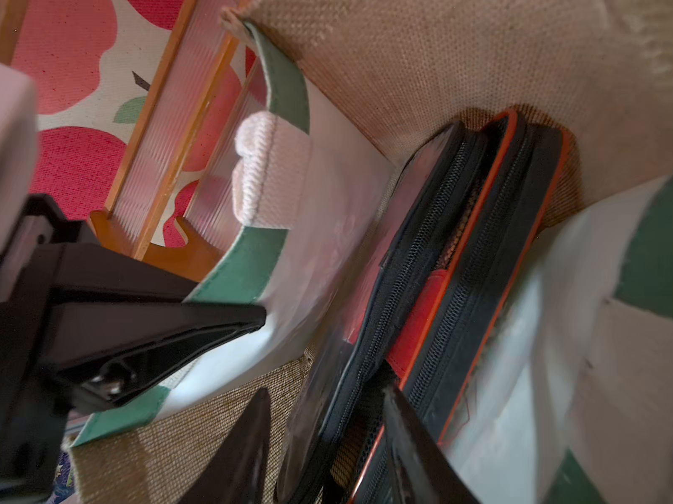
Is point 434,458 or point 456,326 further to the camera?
point 456,326

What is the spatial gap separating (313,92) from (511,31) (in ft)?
0.263

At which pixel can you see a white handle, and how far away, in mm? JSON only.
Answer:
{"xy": [262, 173], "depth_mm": 101}

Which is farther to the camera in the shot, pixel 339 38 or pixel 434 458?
pixel 339 38

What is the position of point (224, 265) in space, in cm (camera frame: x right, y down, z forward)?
(-4.5, 0.5, 11.0)

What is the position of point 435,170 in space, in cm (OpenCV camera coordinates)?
(4.9, -3.8, 14.4)

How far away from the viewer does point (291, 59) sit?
122 millimetres

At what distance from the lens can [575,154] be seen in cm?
14.6

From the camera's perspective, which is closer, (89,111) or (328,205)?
(328,205)

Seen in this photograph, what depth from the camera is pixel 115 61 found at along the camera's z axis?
0.351 meters

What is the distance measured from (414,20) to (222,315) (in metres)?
0.140

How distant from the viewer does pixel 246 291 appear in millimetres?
125

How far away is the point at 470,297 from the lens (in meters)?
0.135

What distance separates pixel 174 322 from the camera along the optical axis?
0.357 feet

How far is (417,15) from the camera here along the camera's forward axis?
4.45 inches

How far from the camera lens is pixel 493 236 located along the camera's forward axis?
13.4cm

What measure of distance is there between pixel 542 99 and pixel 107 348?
203mm

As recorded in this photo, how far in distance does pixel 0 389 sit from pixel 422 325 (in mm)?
150
